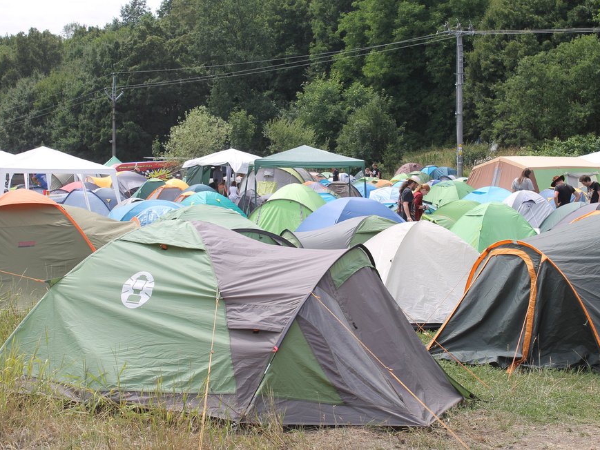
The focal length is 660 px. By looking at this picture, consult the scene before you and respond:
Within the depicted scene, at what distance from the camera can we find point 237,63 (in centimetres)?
5218

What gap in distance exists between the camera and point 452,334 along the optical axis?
678 cm

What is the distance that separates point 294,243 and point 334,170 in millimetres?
16383

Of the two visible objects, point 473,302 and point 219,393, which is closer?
point 219,393

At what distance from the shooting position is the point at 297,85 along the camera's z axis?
54659 millimetres

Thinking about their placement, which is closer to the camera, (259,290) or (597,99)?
(259,290)

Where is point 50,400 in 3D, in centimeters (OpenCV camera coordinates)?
(-175, 124, 459)

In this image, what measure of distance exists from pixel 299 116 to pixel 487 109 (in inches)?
471

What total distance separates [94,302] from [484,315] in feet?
12.4

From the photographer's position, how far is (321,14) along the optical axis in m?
53.8

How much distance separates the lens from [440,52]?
45.0 metres

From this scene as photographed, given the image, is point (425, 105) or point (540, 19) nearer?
point (540, 19)

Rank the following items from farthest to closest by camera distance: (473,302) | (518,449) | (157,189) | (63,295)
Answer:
(157,189)
(473,302)
(63,295)
(518,449)

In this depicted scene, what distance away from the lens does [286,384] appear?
4.64 m

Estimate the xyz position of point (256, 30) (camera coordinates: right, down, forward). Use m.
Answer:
(-3.52, -15.78, 52.99)

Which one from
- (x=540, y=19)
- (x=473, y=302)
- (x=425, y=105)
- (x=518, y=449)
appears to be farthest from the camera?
(x=425, y=105)

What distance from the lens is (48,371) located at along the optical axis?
4.92 metres

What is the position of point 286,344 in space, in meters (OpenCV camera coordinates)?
(-0.10, 0.85, 4.69)

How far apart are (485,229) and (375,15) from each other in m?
38.6

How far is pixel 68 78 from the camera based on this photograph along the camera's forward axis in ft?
196

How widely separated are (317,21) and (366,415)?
51.9m

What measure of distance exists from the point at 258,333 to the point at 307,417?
27.3 inches

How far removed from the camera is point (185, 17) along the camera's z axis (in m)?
66.3
